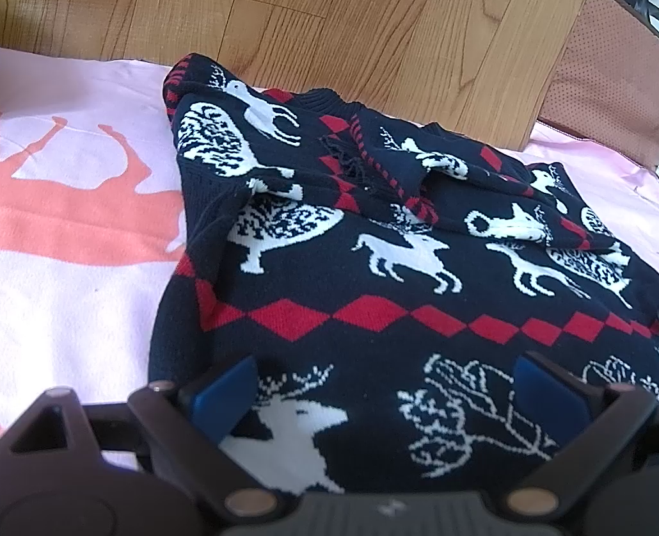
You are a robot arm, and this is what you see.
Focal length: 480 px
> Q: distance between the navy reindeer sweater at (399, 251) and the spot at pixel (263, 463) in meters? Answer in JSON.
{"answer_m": 0.128}
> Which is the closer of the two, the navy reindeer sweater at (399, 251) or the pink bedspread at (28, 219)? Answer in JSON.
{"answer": "pink bedspread"}
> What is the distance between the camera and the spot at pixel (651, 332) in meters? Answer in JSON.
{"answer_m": 0.237}
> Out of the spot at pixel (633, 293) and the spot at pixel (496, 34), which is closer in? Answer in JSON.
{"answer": "spot at pixel (633, 293)"}
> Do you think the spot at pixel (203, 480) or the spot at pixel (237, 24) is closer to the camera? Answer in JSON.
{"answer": "spot at pixel (203, 480)"}
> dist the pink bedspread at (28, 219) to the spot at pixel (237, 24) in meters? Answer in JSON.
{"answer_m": 0.272}
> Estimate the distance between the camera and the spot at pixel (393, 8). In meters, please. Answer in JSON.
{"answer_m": 0.380}
